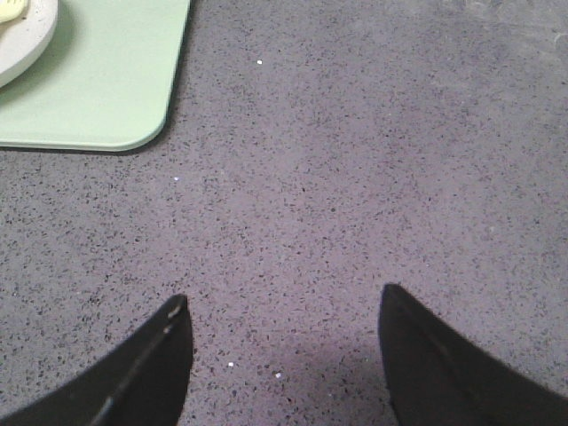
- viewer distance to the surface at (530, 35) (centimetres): 43
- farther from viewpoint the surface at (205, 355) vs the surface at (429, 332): surface at (205, 355)
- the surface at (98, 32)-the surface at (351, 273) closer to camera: surface at (351, 273)
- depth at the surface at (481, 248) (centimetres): 30
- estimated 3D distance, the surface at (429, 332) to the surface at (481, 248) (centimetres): 24
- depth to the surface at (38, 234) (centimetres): 29
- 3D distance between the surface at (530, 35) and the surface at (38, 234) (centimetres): 47
